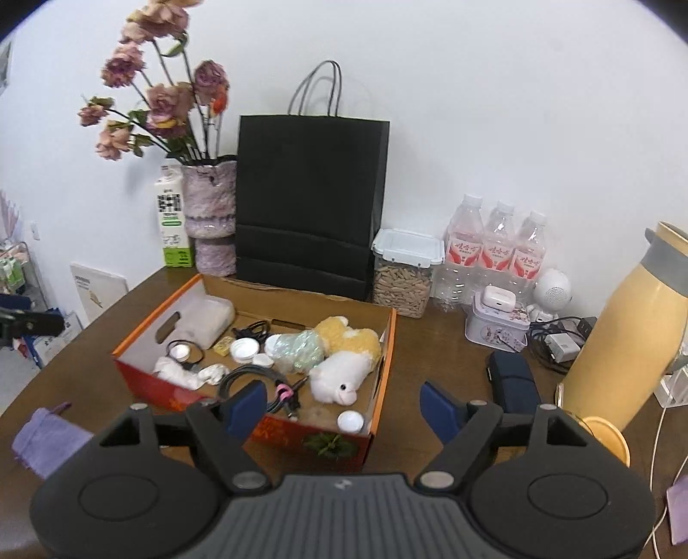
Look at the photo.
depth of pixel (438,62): 40.0 centimeters
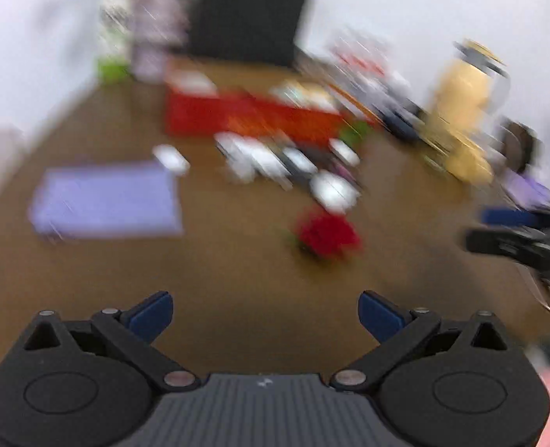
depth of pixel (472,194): 50.3 centimeters
